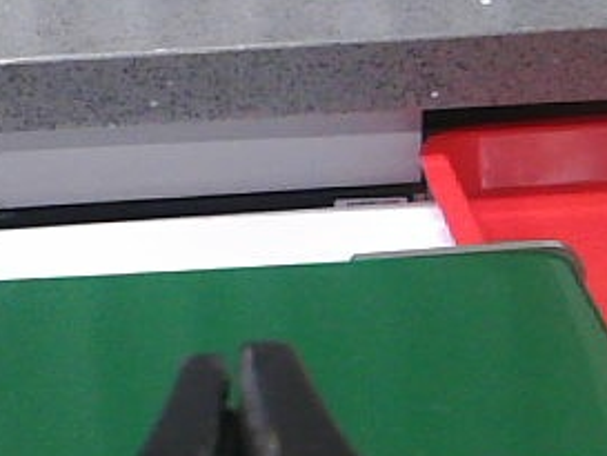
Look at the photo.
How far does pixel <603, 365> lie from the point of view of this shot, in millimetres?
334 millimetres
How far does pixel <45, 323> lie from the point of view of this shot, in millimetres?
358 millimetres
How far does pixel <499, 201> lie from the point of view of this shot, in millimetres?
568 millimetres
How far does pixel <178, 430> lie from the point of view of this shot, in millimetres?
95 millimetres
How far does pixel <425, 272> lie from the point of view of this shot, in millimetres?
379 millimetres
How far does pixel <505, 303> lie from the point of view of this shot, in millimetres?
362 millimetres
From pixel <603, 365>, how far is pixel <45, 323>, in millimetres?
174 millimetres
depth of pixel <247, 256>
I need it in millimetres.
533 millimetres
